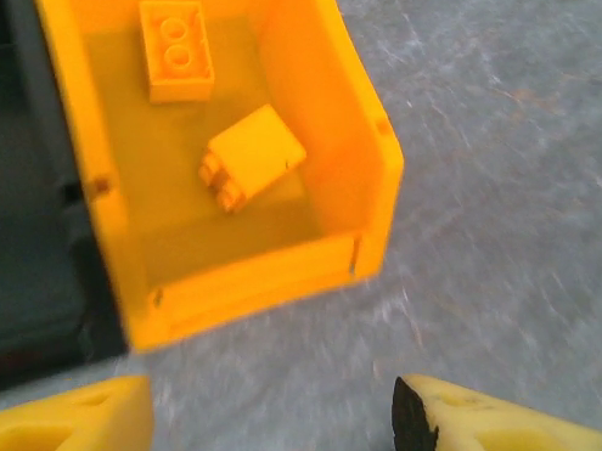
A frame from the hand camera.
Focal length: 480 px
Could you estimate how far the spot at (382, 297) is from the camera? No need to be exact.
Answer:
It's roughly 27 centimetres from the lens.
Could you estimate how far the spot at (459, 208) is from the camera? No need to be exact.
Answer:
It's roughly 30 centimetres from the lens.
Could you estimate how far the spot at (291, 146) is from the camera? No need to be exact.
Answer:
It's roughly 23 centimetres from the lens.
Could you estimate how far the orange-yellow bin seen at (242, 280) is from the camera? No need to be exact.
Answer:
It's roughly 20 centimetres from the lens.
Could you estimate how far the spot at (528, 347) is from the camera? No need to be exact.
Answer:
It's roughly 29 centimetres from the lens.
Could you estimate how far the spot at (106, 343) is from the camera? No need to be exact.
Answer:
It's roughly 18 centimetres from the lens.
